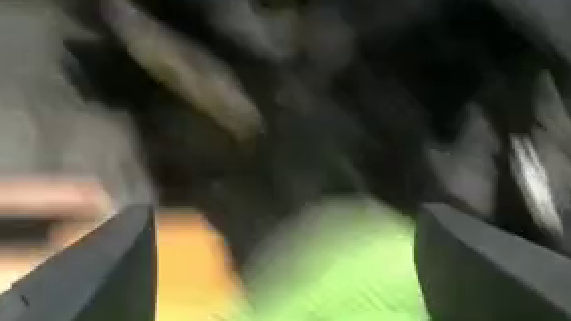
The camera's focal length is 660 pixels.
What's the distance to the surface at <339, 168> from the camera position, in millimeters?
Approximately 206 mm.
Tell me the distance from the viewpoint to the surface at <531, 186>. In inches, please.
Approximately 28.0 in.
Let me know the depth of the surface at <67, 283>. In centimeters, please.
Approximately 7.5 cm.
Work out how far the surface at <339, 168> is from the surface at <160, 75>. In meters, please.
Approximately 0.064 m.
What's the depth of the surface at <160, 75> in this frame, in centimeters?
Approximately 20.8 cm.
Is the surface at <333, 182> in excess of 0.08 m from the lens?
Yes.
